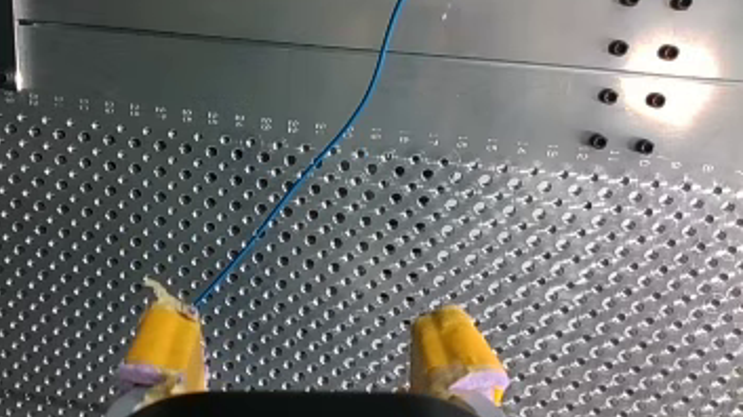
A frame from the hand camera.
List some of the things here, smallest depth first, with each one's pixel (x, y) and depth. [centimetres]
1. black screw: [668, 51]; 40.1 cm
2. black screw: [617, 47]; 40.6 cm
3. black screw: [643, 146]; 42.0 cm

